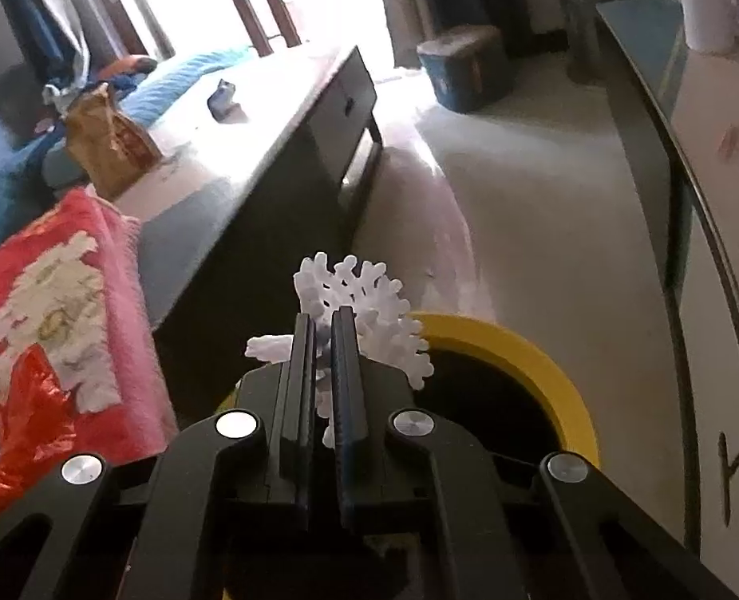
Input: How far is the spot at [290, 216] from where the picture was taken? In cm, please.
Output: The spot at [290, 216] sits about 100.5 centimetres away.
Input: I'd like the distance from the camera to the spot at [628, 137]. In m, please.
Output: 0.923 metres.
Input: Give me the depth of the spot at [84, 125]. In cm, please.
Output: Estimated at 96.8 centimetres.
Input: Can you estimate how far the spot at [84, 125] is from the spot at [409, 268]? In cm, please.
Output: It comes to 86.8 centimetres.
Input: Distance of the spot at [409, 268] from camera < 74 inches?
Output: Yes.
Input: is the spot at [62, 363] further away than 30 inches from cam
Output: No.
